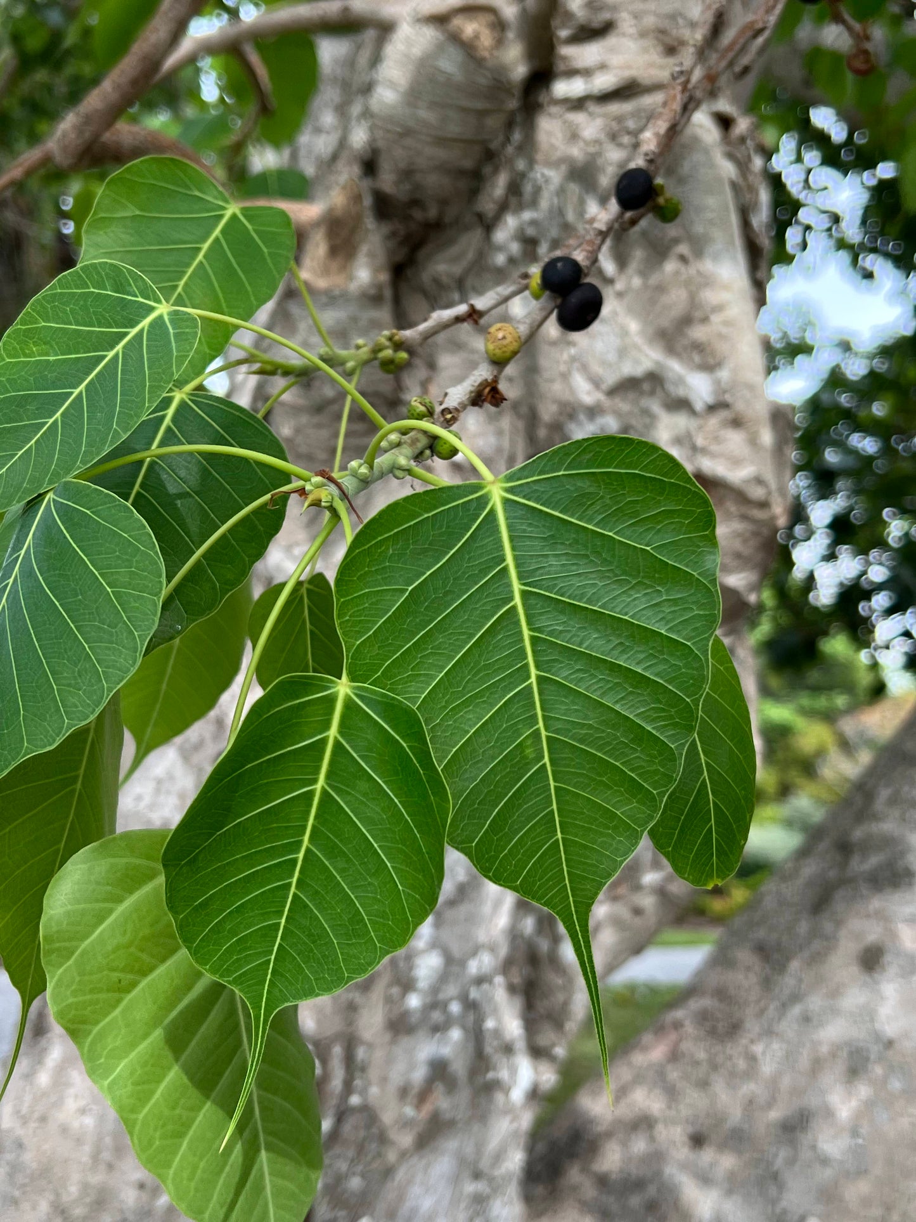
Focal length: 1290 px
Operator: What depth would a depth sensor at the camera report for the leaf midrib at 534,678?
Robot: 33.0 cm
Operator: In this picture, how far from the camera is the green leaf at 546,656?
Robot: 33.2 cm
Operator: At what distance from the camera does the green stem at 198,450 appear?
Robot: 37.5 cm
